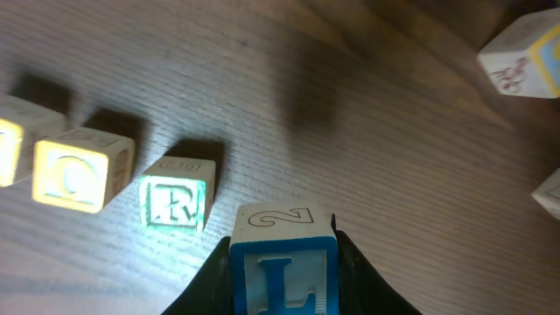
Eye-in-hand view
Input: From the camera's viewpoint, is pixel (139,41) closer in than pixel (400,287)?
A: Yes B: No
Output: A
